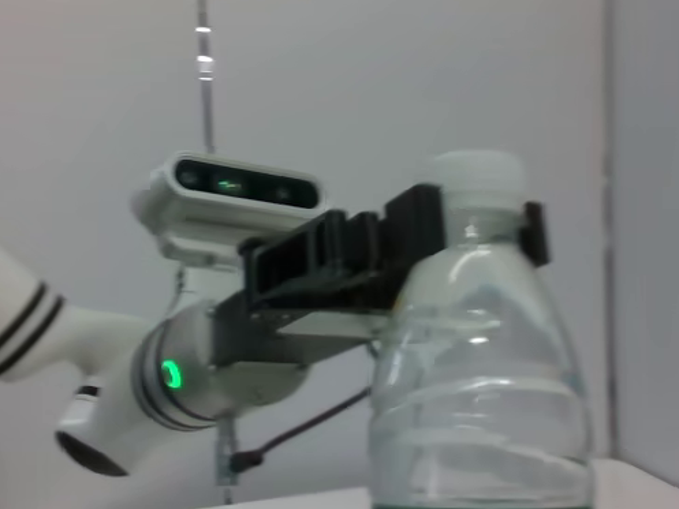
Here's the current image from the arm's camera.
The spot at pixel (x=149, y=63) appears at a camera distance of 0.791 m.
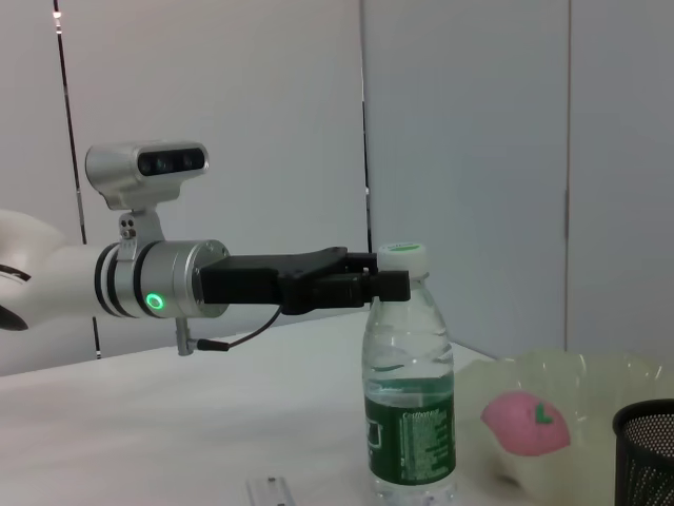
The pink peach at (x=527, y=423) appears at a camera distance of 0.468 m.
